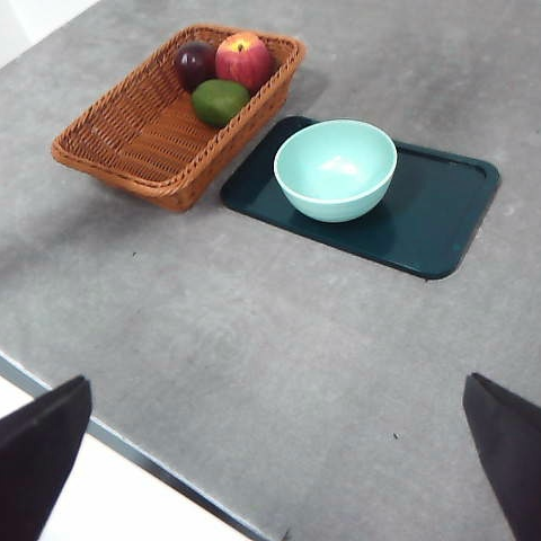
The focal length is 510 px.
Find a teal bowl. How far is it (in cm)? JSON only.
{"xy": [334, 168], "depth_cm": 54.6}
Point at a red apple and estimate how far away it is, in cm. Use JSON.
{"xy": [244, 61], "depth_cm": 60.2}
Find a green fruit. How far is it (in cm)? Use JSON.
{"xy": [219, 98], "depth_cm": 59.1}
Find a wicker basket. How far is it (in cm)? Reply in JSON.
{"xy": [139, 140], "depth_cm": 64.3}
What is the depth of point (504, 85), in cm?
61.6
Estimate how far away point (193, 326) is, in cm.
47.3
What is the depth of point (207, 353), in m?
0.453
